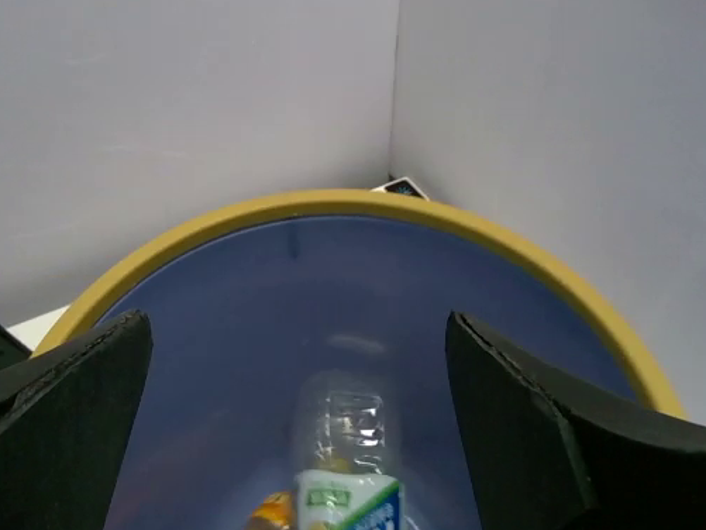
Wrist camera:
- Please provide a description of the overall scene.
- Two dark gripper fingers extend over a round blue container with a yellow rim. A clear plastic item with a white, green and blue label lies inside, beside a small orange item. Plain pale walls meet in a corner behind the container.
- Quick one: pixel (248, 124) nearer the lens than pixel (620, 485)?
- no
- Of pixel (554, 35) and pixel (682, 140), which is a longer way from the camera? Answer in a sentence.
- When pixel (554, 35) and pixel (682, 140) are compared by camera distance, the farther is pixel (554, 35).
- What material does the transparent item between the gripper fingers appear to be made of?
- Clear plastic
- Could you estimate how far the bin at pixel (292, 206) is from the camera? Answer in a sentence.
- Looking through the camera, the bin at pixel (292, 206) is about 27.1 cm away.
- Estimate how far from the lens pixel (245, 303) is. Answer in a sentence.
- Seen from the camera, pixel (245, 303) lies at a depth of 29.8 cm.
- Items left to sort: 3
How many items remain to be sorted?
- 3 items
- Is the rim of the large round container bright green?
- No, the rim of the container is yellow.
